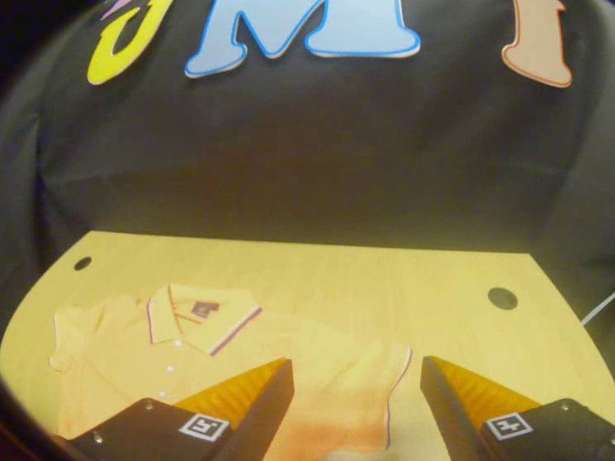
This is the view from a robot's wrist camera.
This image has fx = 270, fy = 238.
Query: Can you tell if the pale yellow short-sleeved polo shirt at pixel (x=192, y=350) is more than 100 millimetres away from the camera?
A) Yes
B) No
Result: A
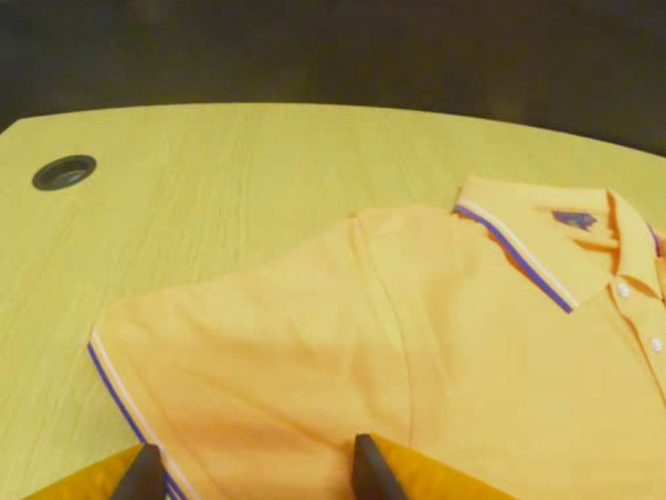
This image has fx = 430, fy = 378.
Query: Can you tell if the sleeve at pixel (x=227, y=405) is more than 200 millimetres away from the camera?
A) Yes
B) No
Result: B
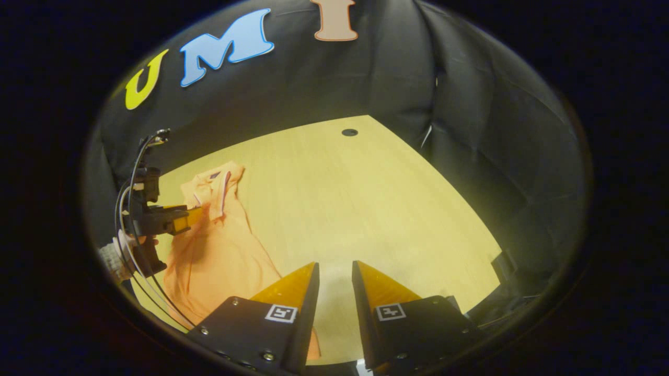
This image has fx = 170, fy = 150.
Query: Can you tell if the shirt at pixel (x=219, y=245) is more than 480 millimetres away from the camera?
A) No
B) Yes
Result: A
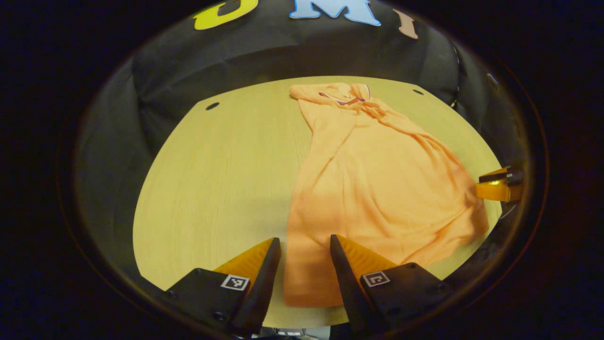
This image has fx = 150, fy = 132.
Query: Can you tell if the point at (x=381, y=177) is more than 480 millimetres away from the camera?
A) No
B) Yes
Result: A
